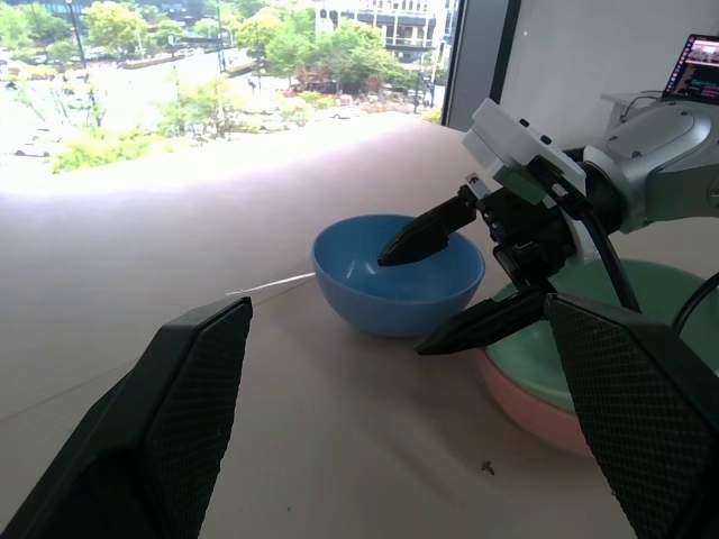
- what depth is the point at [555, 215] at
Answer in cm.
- 23.5 cm
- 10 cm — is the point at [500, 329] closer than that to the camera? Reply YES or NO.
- NO
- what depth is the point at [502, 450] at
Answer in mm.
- 250 mm
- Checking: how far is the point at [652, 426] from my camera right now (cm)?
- 6.7 cm
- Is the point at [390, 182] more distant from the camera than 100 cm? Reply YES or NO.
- NO
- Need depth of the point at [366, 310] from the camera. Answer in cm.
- 29.3 cm
